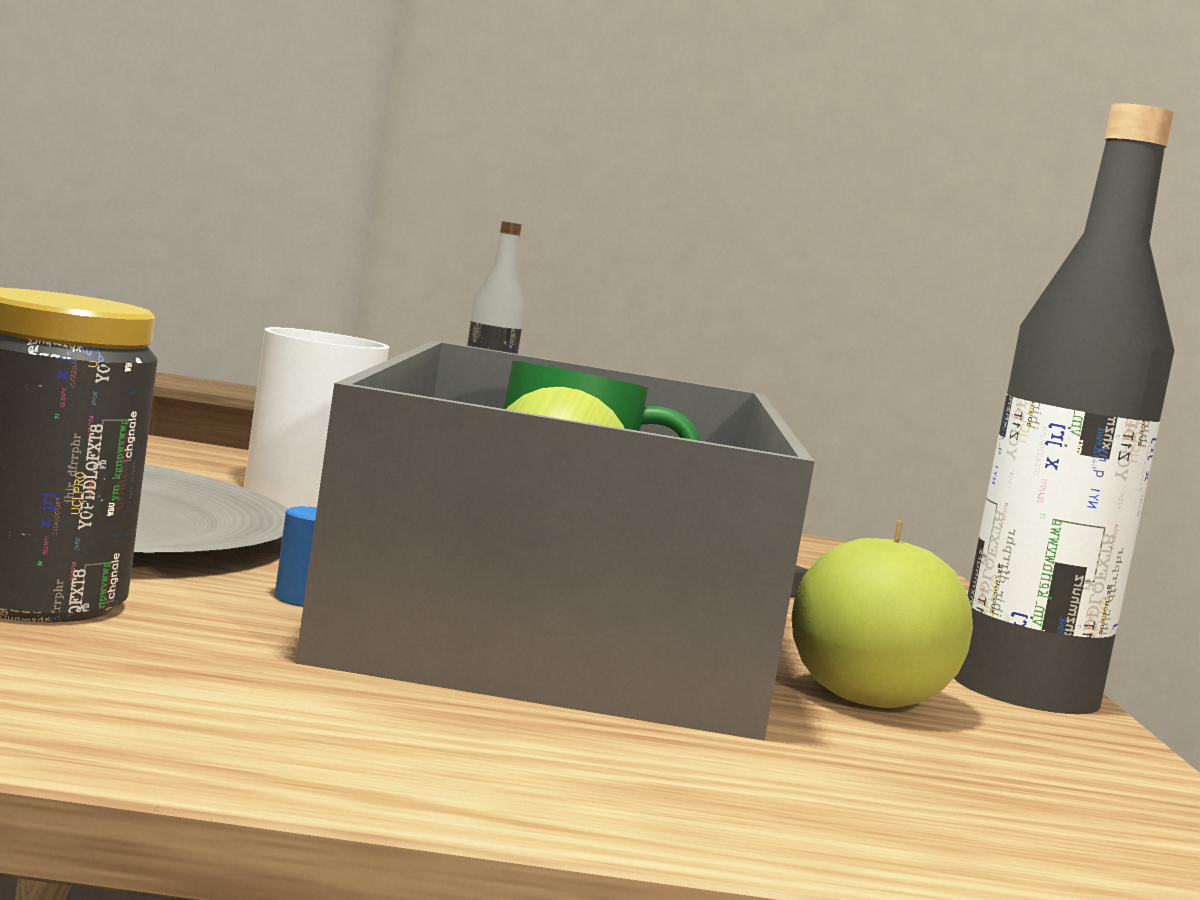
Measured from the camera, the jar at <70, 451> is 0.659 m away.
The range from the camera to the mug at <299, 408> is 0.988 m.
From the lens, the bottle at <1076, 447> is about 0.778 m away.
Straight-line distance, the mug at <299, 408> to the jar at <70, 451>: 0.331 m.
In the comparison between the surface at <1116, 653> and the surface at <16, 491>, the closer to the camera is the surface at <16, 491>.
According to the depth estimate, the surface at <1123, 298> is 0.776 m from the camera.
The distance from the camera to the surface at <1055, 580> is 0.786 m.
